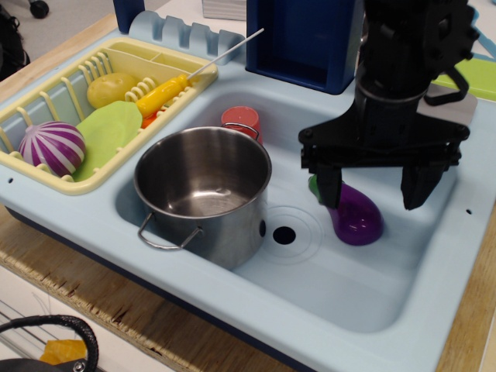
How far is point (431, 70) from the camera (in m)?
0.231
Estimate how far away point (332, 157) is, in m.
0.302
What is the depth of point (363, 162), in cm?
30.7
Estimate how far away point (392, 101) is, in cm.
24.4
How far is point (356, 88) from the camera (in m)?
0.257
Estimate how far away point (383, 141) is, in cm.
28.1
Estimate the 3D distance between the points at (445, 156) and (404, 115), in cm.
5.5
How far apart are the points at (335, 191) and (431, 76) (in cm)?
10.6
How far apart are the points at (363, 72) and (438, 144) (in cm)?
7.7
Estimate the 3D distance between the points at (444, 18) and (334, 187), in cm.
13.3
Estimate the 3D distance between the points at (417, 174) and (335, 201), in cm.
5.7
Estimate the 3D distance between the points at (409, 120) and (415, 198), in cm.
7.4
